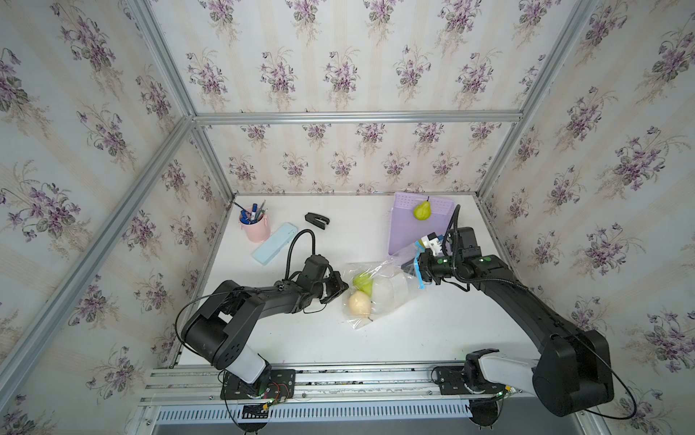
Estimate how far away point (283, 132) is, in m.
1.037
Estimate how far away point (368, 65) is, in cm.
86.7
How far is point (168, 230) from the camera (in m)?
0.864
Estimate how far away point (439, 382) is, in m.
0.745
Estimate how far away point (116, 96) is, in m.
0.666
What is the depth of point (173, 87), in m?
0.851
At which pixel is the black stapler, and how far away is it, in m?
(311, 218), 1.117 m
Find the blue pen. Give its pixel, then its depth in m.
(255, 206), 1.017 m
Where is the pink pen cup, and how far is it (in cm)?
(260, 231), 102.8 cm
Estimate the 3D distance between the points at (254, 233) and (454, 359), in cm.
81.9
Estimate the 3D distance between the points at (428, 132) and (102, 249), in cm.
106.3
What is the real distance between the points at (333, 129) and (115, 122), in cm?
65.1
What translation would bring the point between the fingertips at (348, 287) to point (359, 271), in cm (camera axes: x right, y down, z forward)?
3.7, -5.4, -0.3
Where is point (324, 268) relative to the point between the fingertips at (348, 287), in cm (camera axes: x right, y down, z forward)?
-6.9, -9.2, -15.8
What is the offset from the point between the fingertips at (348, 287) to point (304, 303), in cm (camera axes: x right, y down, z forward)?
-11.6, -1.3, -21.6
